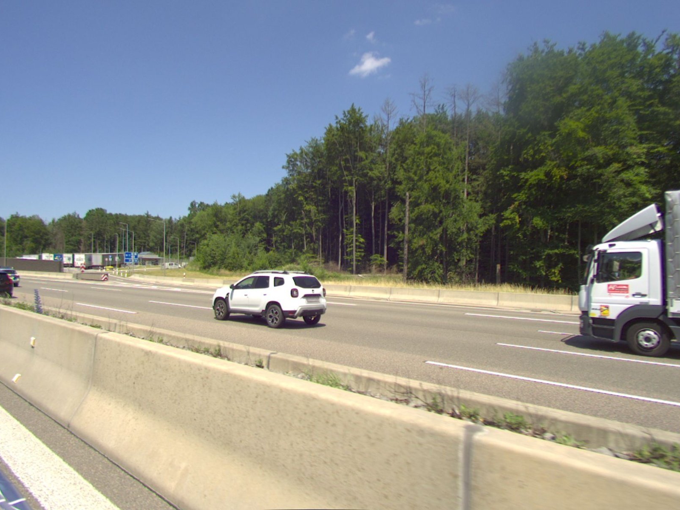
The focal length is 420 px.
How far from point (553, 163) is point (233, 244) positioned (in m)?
52.8

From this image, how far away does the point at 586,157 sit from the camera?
4183 centimetres

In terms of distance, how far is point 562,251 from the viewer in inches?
1682

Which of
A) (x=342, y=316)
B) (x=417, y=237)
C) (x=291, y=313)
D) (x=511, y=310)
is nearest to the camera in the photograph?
(x=342, y=316)

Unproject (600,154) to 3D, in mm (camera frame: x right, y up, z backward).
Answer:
(23593, 8864, -39652)

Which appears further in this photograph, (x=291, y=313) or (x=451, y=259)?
(x=451, y=259)

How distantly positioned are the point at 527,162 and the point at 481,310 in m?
31.6

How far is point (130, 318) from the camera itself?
13954mm

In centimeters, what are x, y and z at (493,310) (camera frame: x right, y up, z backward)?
(749, -266, -2124)

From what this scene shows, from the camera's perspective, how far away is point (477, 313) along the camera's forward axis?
19519 millimetres

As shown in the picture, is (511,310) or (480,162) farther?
(480,162)

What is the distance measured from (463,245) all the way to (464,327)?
3508 cm

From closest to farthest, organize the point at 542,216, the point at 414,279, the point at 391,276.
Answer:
1. the point at 542,216
2. the point at 414,279
3. the point at 391,276

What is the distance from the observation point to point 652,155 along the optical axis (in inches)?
1789

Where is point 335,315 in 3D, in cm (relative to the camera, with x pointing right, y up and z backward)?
(-11, -154, -1101)

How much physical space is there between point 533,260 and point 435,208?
1134cm

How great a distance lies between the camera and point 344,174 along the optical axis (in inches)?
2871

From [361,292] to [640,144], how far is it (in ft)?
145

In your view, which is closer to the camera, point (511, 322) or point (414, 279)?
point (511, 322)

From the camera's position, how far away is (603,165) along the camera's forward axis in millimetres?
41895

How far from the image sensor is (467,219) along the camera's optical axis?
45771mm

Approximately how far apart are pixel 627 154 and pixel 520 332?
37475 mm

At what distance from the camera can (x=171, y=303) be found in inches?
833
